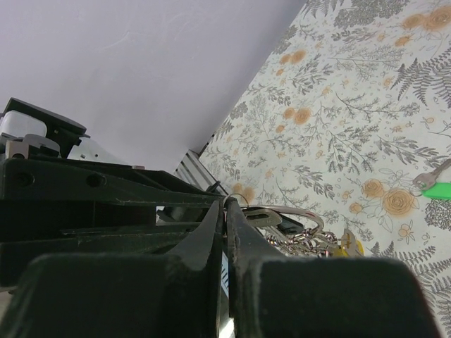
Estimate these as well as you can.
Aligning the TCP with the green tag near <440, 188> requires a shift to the right.
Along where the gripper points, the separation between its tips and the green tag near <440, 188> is 0.125 m.
